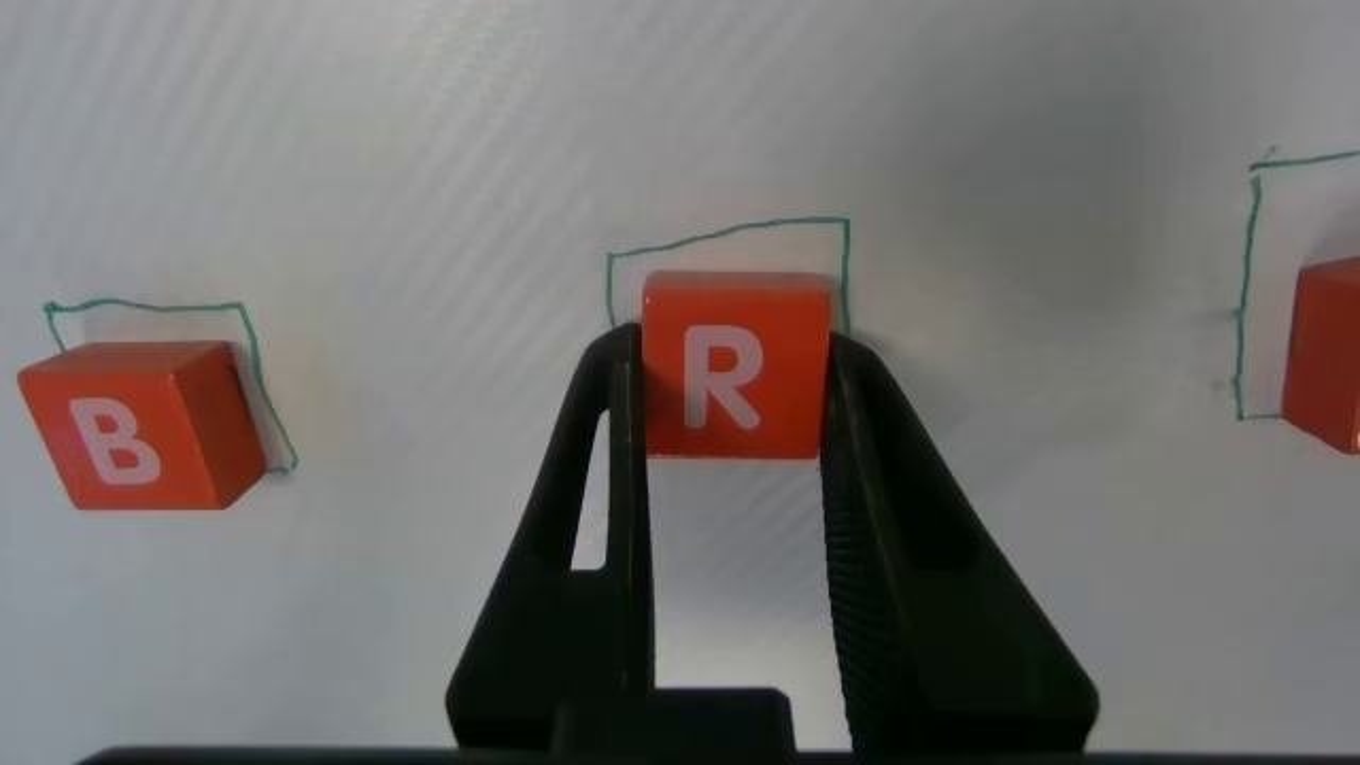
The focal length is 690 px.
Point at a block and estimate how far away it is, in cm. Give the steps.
Location: (139, 413)
Edge pixels: (142, 343), (142, 508)
Size in pixels = 508 - 343 = 165 px
True size: about 3.1 cm
Distance = focal length * true size / size in pixels = 690 * 3.1 / 165 = 13.0 cm
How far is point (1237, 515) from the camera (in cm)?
13.4
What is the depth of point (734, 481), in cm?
13.7
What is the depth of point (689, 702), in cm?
6.3
